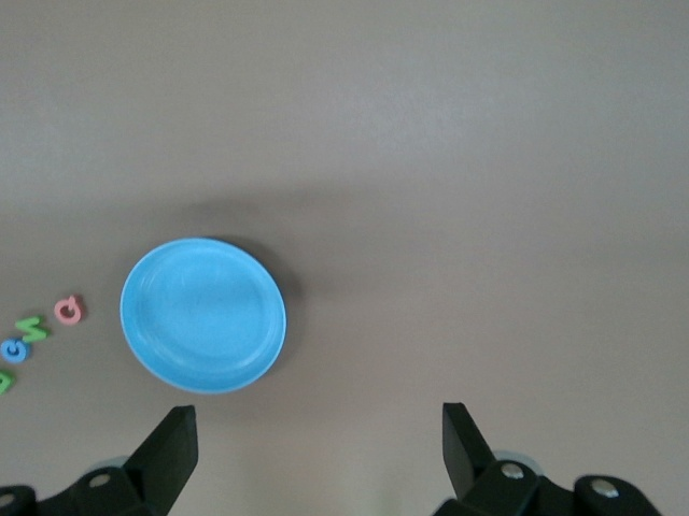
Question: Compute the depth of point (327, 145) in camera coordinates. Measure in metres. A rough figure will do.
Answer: 0.47 metres, roughly.

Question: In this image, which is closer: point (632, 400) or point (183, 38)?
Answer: That's point (183, 38).

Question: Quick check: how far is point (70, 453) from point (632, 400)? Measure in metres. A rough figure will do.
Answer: About 0.77 metres.

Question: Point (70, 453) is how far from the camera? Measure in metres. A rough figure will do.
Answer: It's 0.57 metres away.

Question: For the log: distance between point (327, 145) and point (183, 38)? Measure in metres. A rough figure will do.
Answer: Roughly 0.19 metres.

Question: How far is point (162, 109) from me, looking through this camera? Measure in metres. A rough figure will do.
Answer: The camera is 0.46 metres from point (162, 109).

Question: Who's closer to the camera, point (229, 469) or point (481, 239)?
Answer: Closer: point (481, 239)

